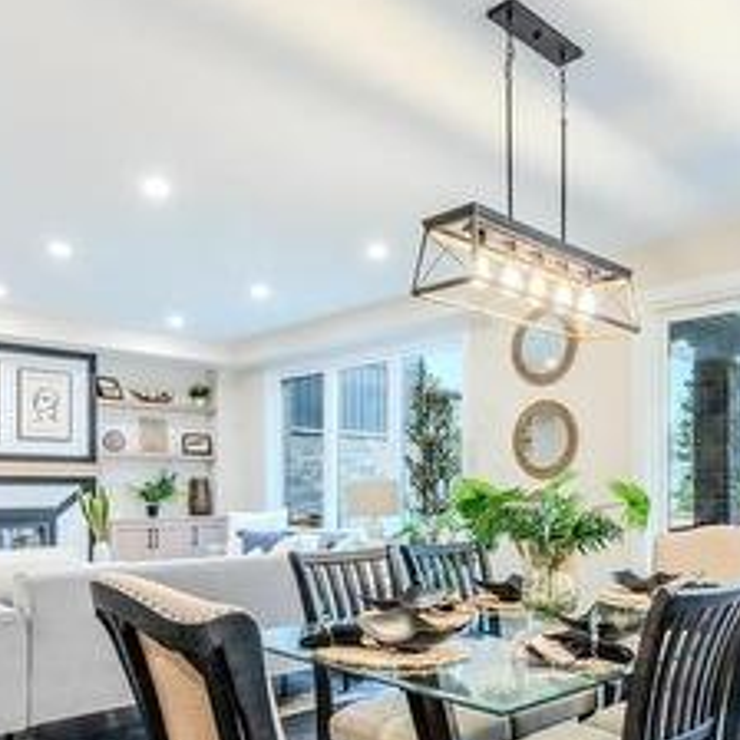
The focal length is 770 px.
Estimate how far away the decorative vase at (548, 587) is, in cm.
249.1
